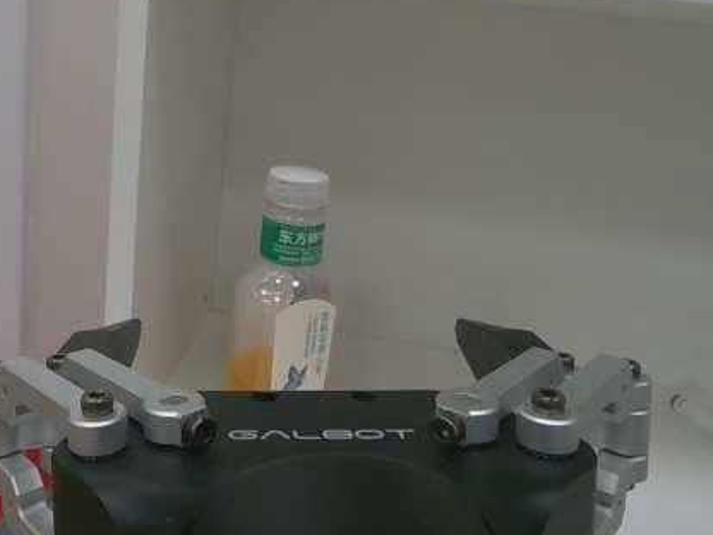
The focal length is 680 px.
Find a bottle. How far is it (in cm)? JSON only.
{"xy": [283, 314], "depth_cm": 42.1}
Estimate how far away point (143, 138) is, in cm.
41.3
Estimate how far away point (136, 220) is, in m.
0.42
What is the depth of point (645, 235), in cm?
60.1
